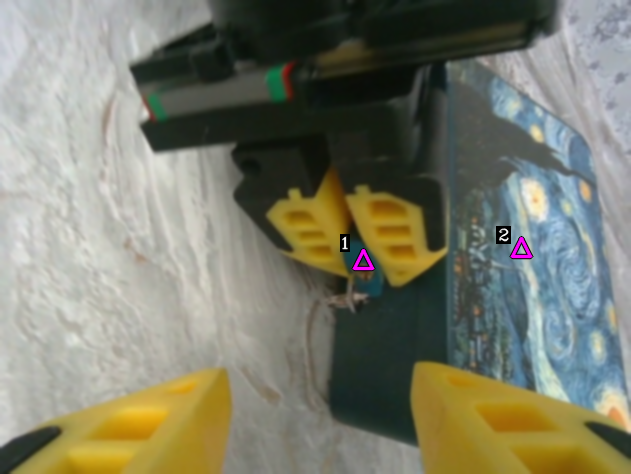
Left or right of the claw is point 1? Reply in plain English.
Right, I think.
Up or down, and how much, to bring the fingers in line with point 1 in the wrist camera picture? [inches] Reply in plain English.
0.4 in up relative to the gripper axis.
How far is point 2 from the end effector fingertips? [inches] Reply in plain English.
4.6 in in a straight line.
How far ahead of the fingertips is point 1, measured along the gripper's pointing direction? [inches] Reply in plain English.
That'd be 1.8 in.
